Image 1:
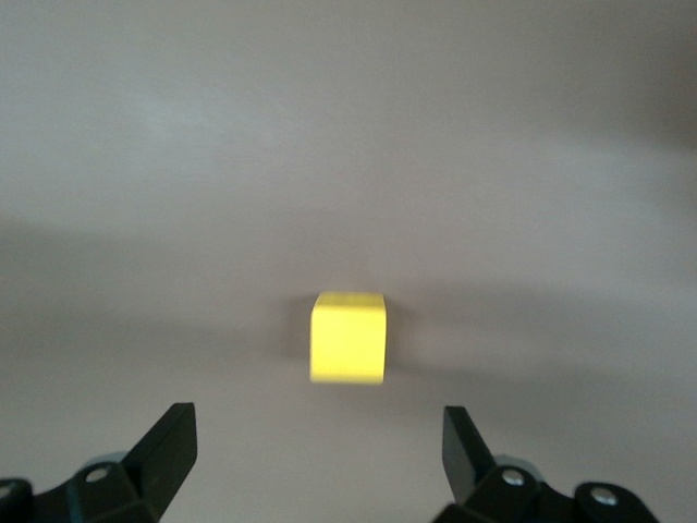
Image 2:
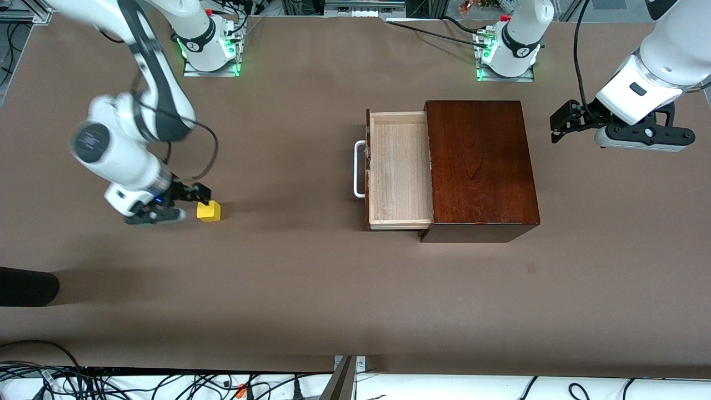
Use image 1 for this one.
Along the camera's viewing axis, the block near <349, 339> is 27.9 cm out.
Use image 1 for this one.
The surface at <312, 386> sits 33.6 cm from the camera.
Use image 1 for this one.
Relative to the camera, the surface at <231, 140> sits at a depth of 31.2 cm.
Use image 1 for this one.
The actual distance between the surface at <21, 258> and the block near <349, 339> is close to 27.1 cm.
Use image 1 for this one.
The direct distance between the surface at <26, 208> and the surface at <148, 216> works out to 9.8 cm.
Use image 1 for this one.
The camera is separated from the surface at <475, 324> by 32.4 cm.
